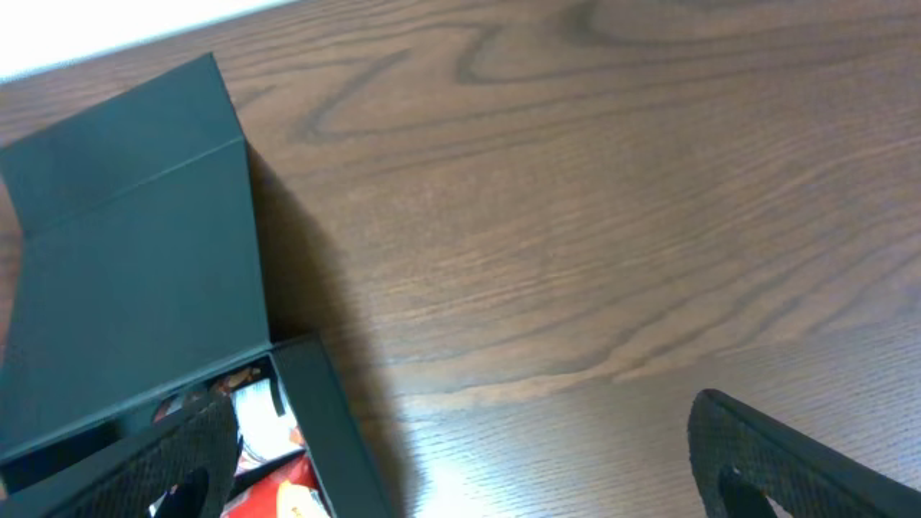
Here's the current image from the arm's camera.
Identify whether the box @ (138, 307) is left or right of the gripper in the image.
Left

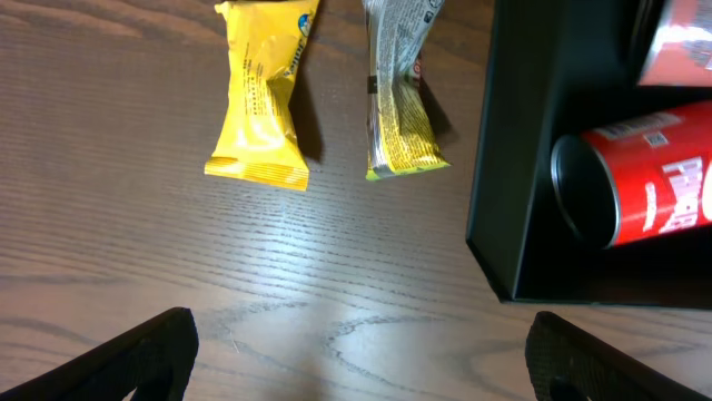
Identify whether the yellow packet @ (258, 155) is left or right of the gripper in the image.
Left

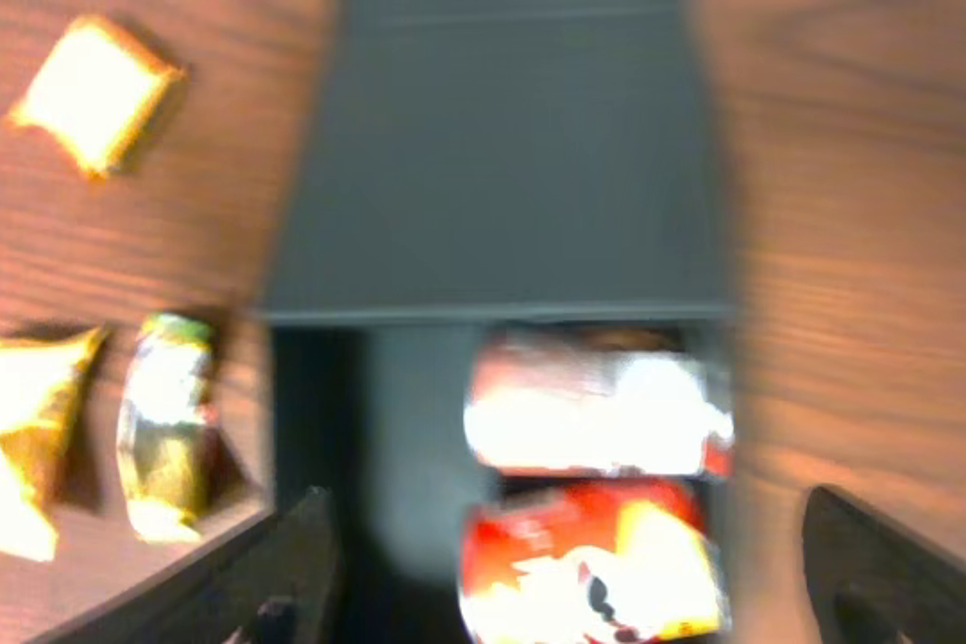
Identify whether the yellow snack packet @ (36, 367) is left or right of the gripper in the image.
Left

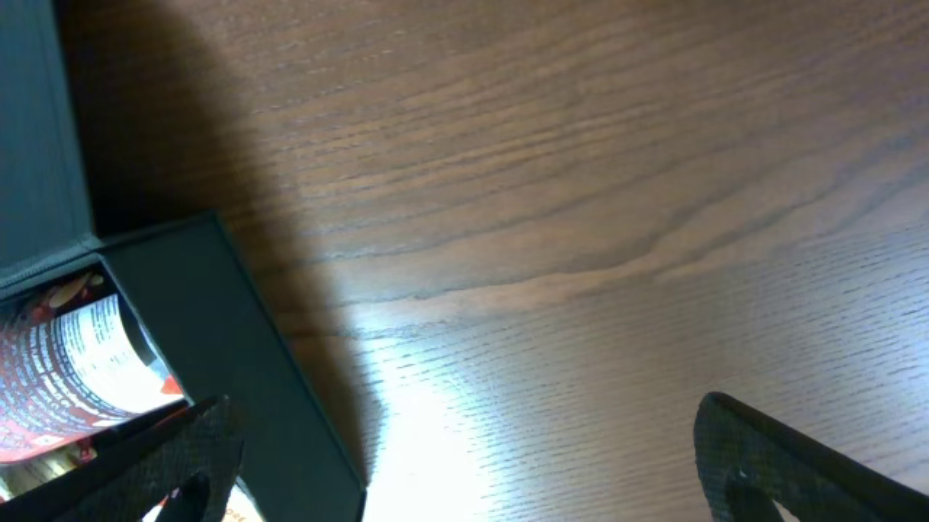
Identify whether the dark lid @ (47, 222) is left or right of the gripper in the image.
Left

